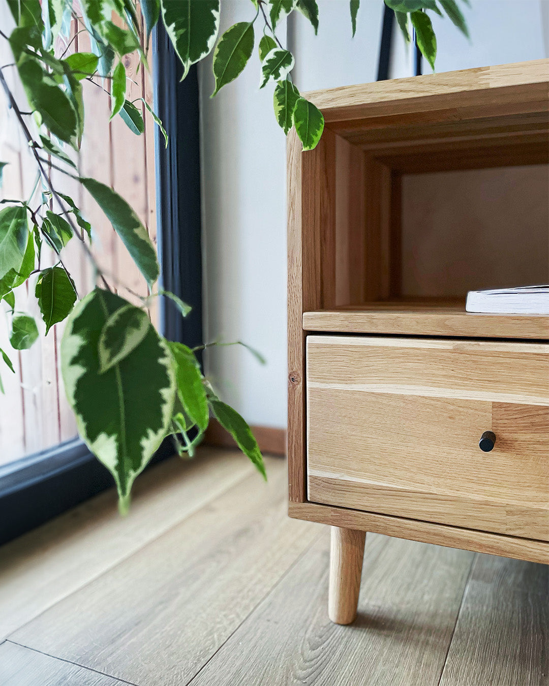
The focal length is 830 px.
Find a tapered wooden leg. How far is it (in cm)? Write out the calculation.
Position in the image: (345, 573)
Opposite edges: (341, 623), (348, 529)
Apparent size = sqrt((348 - 341)^2 + (623 - 529)^2) = 94 px
Actual size: about 11.0 cm
Depth = focal length * actual size / apparent size = 830 * 11.0 / 94 = 97.1 cm
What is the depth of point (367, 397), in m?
0.886
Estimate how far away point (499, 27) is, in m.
1.239
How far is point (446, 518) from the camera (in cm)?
86.5
